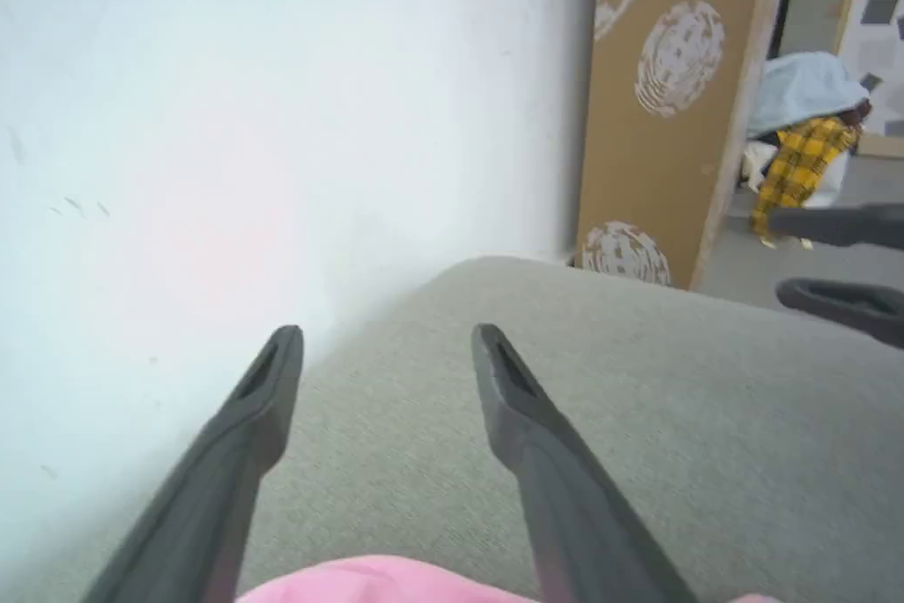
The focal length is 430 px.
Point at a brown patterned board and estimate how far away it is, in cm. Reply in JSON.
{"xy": [661, 127], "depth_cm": 85.4}
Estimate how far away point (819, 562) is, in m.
0.208
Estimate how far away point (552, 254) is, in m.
1.041
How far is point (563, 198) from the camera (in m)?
1.014
